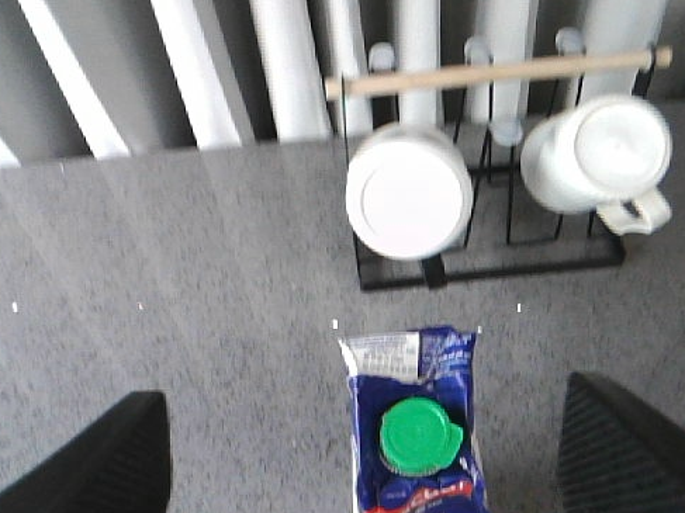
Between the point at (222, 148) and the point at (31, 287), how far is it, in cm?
22.8
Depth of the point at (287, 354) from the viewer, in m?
0.567
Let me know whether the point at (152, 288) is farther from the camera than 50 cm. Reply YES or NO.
YES.
